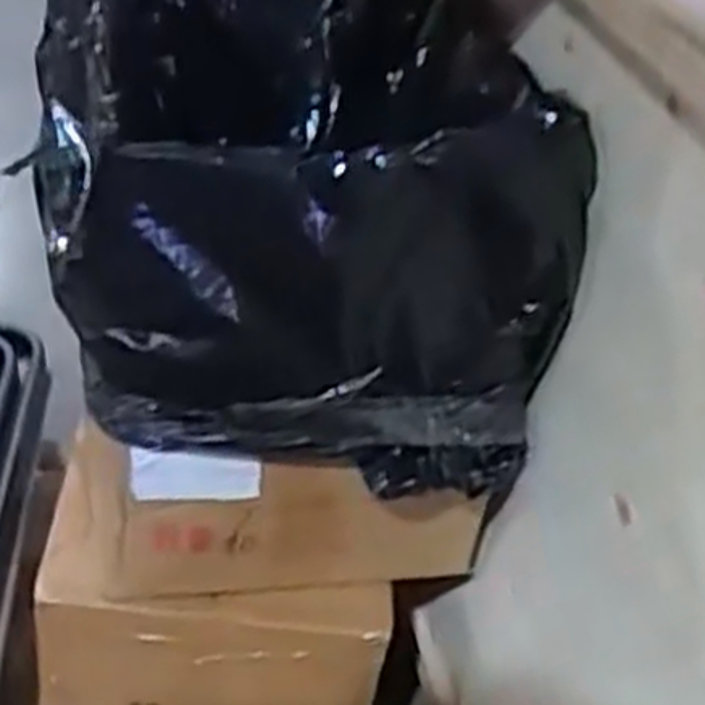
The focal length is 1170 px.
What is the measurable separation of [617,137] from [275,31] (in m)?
0.541

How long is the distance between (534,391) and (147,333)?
311 mm

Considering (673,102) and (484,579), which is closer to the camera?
(673,102)

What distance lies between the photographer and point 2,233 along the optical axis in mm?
2035

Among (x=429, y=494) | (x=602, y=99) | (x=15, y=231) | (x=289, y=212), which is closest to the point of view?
(x=289, y=212)

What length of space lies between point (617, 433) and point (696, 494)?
97mm

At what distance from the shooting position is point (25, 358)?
5.106 ft

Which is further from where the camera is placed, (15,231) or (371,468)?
(15,231)

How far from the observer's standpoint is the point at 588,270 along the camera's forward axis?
0.884 m

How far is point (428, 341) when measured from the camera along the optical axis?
34.44 inches

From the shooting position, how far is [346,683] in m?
1.030

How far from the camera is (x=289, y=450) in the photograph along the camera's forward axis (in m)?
0.910

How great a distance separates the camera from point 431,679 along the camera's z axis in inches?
49.86

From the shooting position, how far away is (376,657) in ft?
3.313

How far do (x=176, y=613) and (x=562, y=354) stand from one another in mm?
391

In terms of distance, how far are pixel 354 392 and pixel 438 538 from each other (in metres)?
0.203

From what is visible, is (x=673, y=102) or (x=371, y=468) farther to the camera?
(x=371, y=468)

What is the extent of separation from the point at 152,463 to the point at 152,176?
0.810 feet

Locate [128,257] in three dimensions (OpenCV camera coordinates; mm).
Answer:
(-154, -65, 806)

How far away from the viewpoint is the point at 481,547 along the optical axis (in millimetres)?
1090

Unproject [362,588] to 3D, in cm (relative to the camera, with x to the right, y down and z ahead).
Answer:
(0.9, 20.8, 102.3)

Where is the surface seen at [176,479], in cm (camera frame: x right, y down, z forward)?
(-13.9, 10.1, 91.5)

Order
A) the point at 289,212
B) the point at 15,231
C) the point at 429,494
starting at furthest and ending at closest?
the point at 15,231 → the point at 429,494 → the point at 289,212
